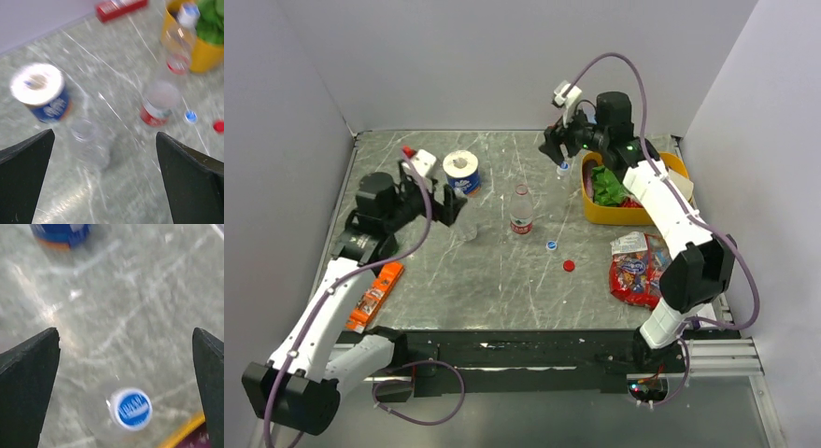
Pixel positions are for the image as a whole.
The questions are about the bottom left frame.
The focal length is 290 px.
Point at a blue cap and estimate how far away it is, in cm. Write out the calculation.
Location: (131, 409)
Endpoints: (109, 409), (152, 409)
Span in pixels = 152 − 109 = 43 px
True span ≈ 3.4 cm
Depth = focal length × true span ÷ span in pixels = 290 × 3.4 ÷ 43 = 22.9 cm
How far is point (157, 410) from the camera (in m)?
0.42
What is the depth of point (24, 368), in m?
0.10
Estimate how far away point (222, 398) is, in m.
0.10
